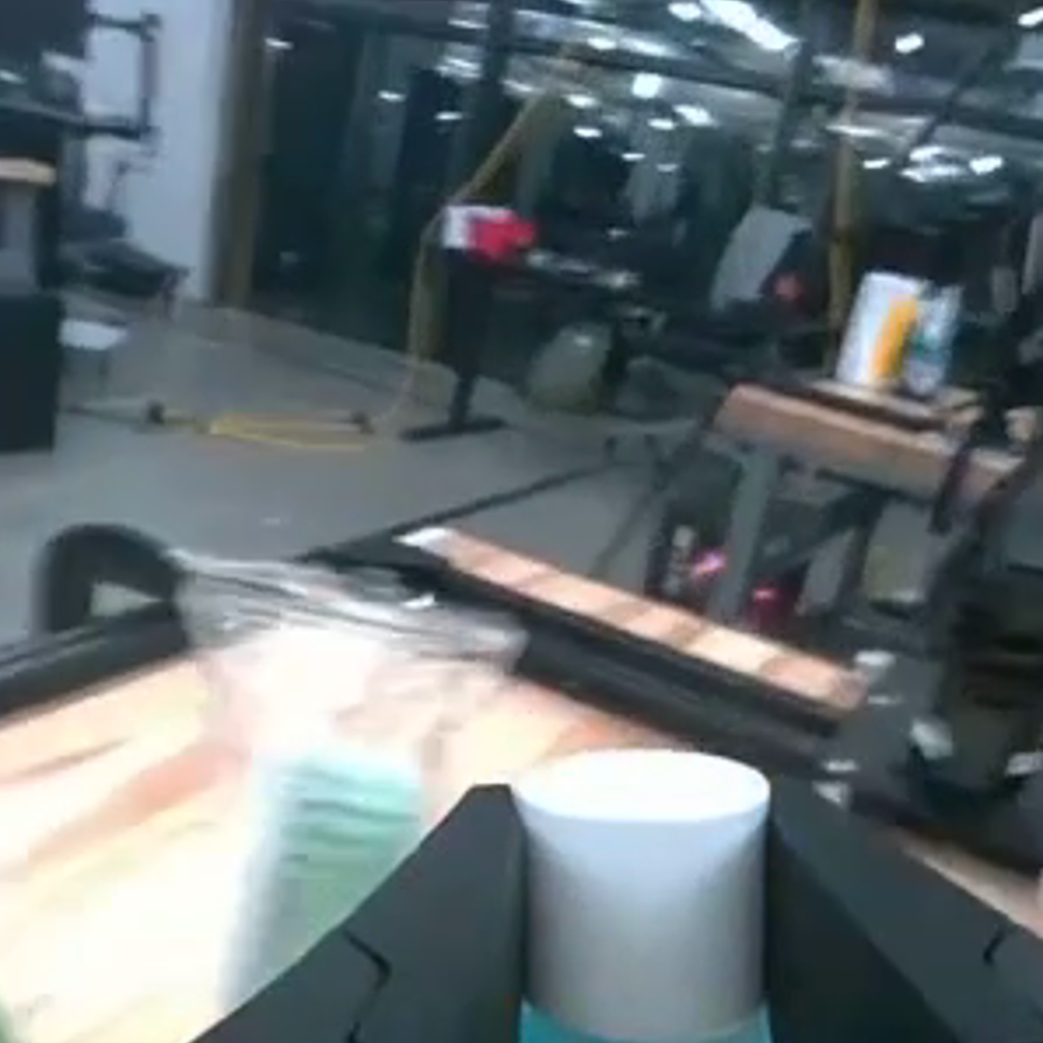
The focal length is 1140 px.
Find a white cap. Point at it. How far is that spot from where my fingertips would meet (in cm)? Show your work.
Where the fingertips would meet: at (644, 825), depth ≈ 11.0 cm
White cap: at (645, 820), depth ≈ 9.3 cm
Ahead = object depth − fingertip depth = 9.3 − 11.0 = -1.7 cm
Right of the fingertips ≈ -0.1 cm
Down from the fingertips ≈ -0.3 cm
Straight-line distance = √(ahead² + right² + down²) = √((-1.7)² + (-0.1)² + (-0.3)²) = 1.7 cm
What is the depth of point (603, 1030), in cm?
9.5
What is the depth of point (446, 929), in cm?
7.4
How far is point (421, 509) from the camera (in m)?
3.732
